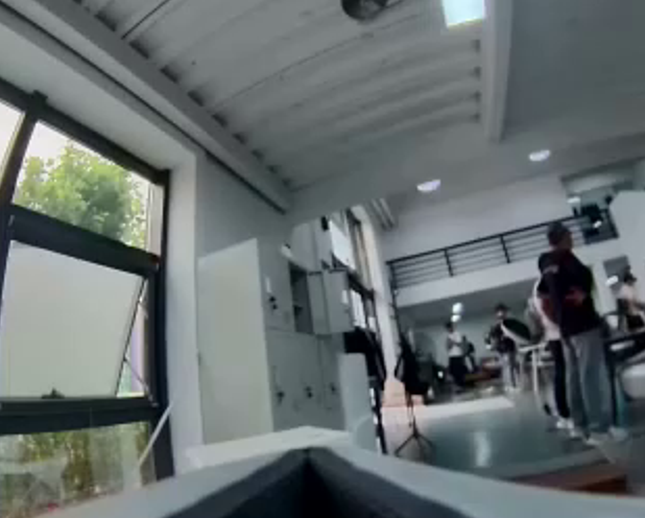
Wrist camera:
The vector from the surface at (122,189) to the surface at (337,195) has a length of 5.6 ft.
The camera is separated from the surface at (122,189) by 5.4 ft.
Going straight from the surface at (126,195) to the surface at (44,328) covers 3.0 ft.
Compared with the surface at (44,328), the surface at (330,161) is farther from the lens by 5.0 ft.
The surface at (330,161) and the surface at (395,161) sit about 1.7 ft from each other.
In this image, the depth of the surface at (42,260) is roughly 3.8 ft.
